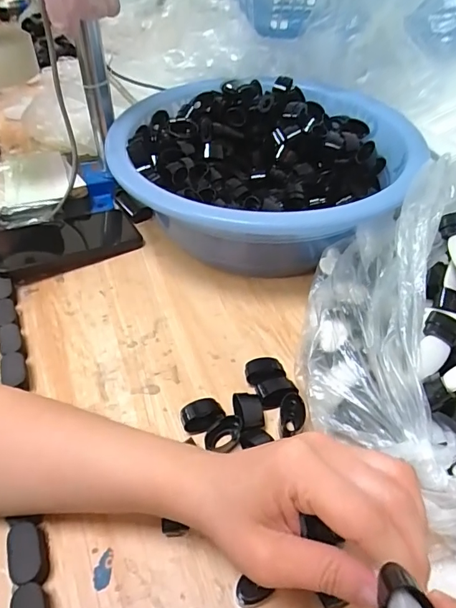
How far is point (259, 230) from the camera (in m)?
0.477
